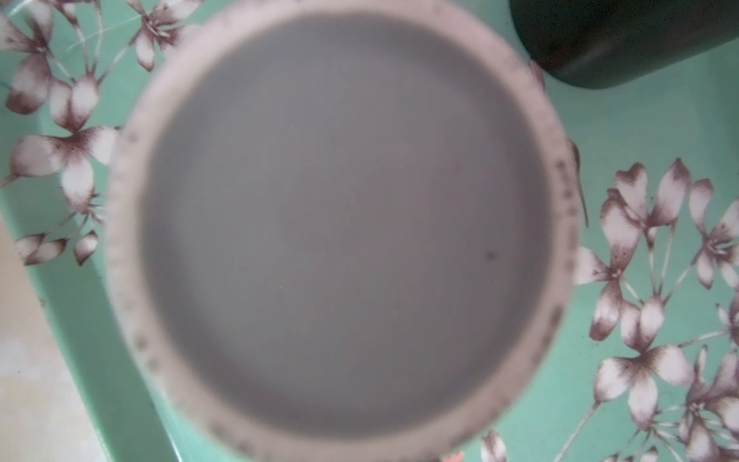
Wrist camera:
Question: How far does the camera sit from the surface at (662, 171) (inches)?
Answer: 5.8 inches

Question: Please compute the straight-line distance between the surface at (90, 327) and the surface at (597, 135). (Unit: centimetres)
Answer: 23.0 centimetres

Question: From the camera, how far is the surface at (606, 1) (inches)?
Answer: 3.9 inches

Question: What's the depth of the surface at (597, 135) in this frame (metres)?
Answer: 0.144 metres

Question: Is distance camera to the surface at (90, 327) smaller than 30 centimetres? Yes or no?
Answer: yes

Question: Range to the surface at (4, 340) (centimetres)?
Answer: 13.9 centimetres

